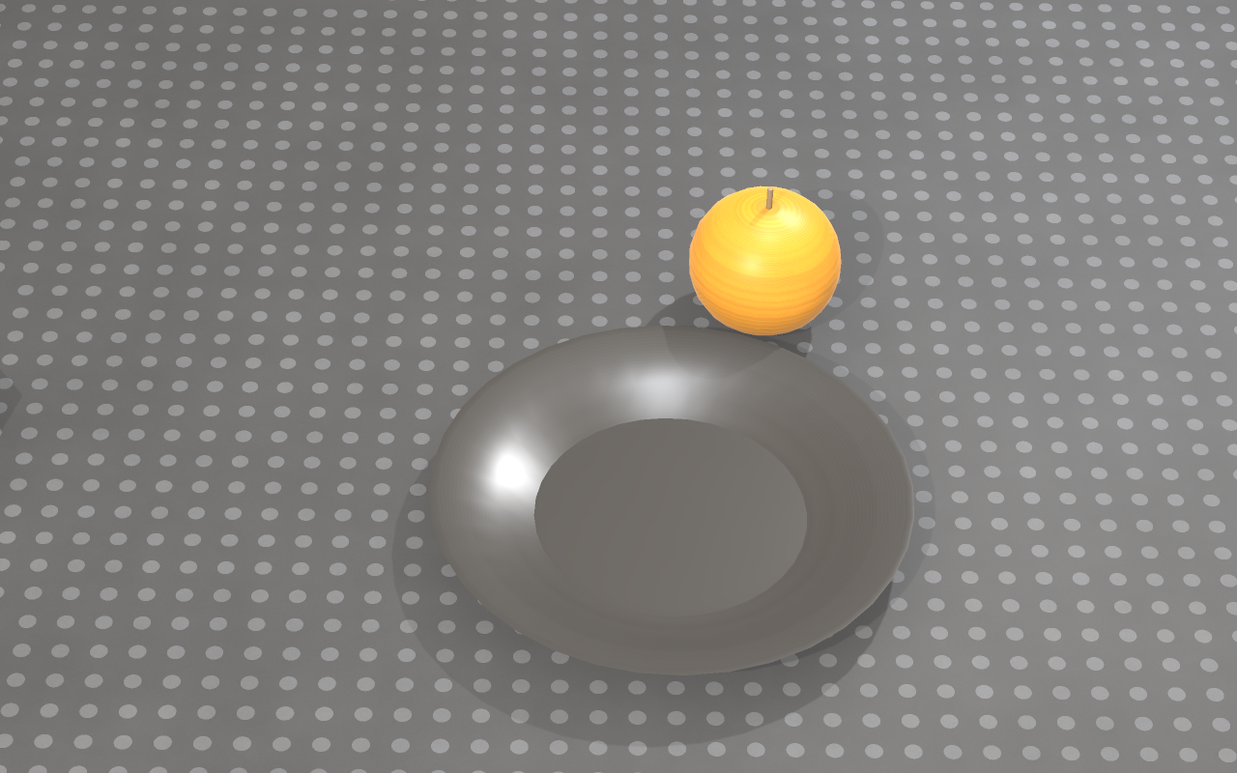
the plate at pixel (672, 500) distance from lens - 1.09 m
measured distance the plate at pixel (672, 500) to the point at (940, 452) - 0.11 m
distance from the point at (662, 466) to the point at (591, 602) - 0.08 m
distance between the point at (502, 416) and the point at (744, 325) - 0.11 m
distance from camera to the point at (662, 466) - 1.10 m
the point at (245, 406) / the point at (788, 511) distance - 0.22 m
